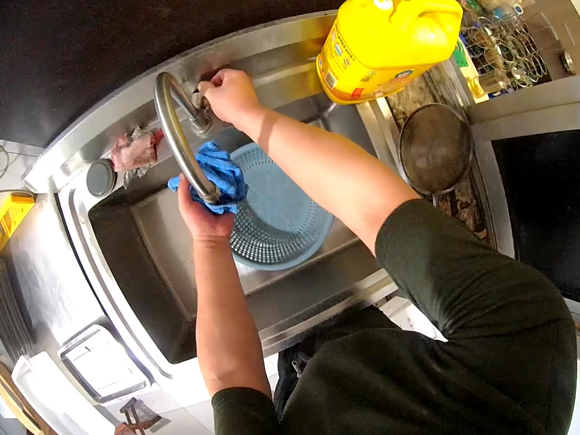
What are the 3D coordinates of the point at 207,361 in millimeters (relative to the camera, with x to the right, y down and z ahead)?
(-117, 191, 291)

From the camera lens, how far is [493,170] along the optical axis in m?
0.461

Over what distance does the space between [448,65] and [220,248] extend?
26.32 inches

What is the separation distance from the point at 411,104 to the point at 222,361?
0.630m

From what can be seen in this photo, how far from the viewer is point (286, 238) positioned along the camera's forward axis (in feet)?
2.476

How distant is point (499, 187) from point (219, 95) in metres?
0.639

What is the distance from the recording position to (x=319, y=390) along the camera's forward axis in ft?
0.933

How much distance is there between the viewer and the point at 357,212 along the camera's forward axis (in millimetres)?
287

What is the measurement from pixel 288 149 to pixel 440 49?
28.7cm

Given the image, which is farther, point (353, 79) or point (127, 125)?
point (127, 125)

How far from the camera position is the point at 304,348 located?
530 mm

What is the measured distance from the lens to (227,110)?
344 mm

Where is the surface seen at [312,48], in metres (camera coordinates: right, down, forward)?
(0.035, -0.352, 0.444)

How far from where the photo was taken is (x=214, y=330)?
1.019 feet

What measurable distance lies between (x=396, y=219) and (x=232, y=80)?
30.3cm

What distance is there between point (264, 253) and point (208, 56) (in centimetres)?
51.1

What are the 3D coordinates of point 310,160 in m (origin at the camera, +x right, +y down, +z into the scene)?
(0.025, -0.070, 0.306)

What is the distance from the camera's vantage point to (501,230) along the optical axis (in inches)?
19.76

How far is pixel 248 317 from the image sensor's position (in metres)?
0.349
